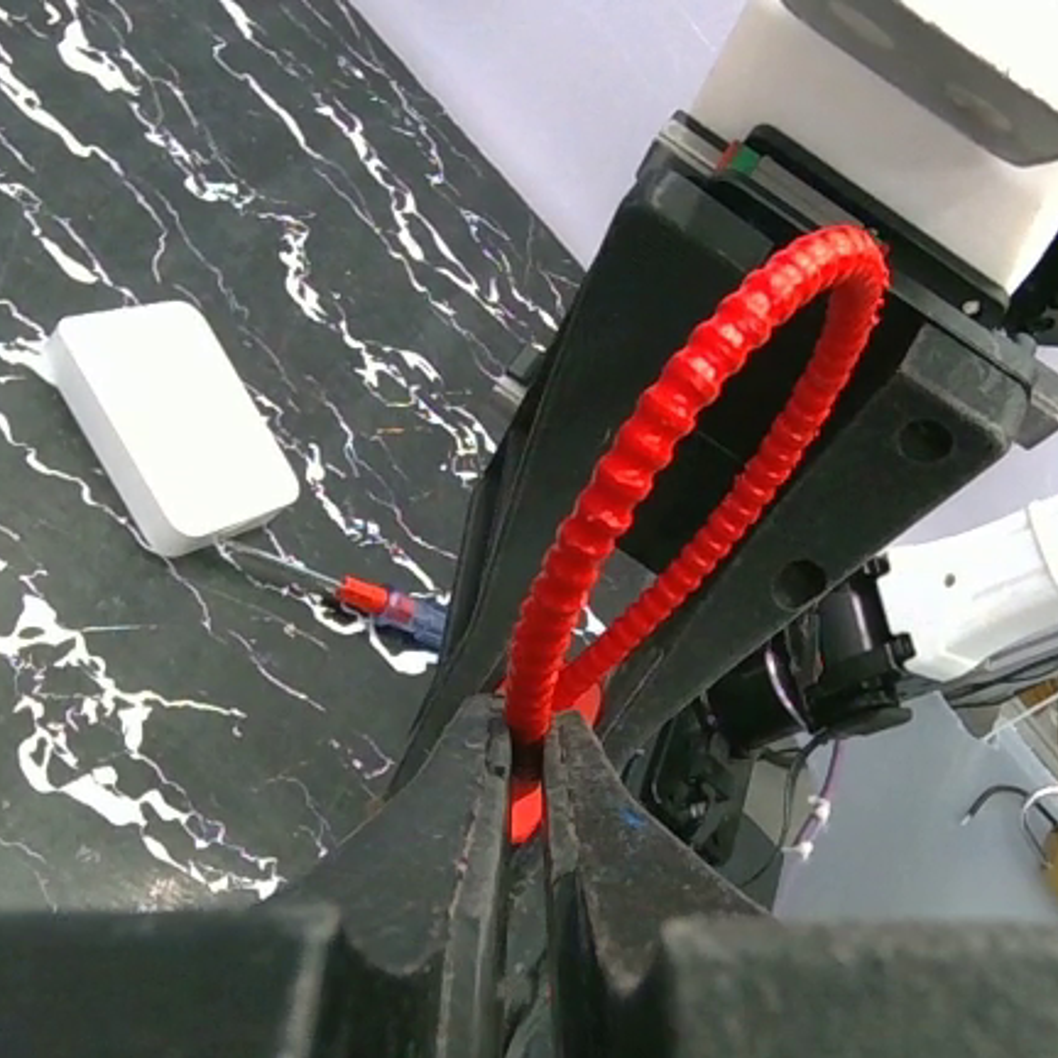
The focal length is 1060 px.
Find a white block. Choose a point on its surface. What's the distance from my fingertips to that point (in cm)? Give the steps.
Where the fingertips would meet: at (524, 724), depth ≈ 14.9 cm
White block: at (138, 366), depth ≈ 44.1 cm
Ahead = object depth - fingertip depth = 44.1 - 14.9 = 29.2 cm
Right of the fingertips ≈ -16.6 cm
Down from the fingertips ≈ -11.4 cm
Straight-line distance = √(ahead² + right² + down²) = √(29.2² + (-16.6)² + (-11.4)²) = 35.5 cm
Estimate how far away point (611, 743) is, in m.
0.193
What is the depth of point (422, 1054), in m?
0.049
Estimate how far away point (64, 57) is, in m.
0.509
